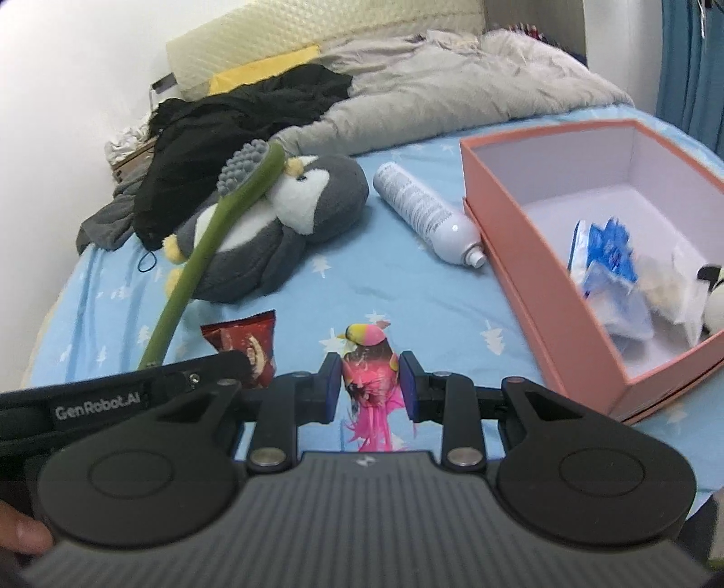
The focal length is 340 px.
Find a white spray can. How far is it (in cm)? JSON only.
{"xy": [446, 229], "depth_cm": 37.9}
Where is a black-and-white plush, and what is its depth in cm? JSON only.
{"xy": [317, 199], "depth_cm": 42.7}
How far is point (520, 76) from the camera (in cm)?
71.2
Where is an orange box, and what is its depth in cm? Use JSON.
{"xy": [531, 182], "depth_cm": 41.4}
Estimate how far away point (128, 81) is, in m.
1.428
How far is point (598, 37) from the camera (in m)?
1.125
